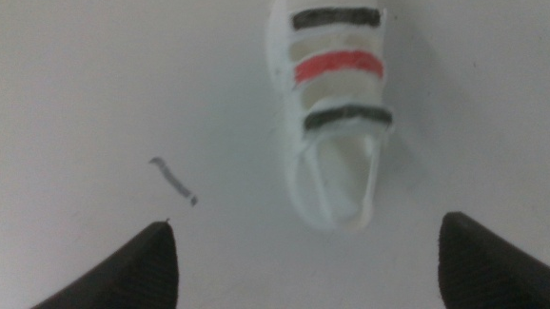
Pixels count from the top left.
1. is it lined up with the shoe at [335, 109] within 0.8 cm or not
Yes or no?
no
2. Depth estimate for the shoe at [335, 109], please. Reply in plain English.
18.9 cm or so.
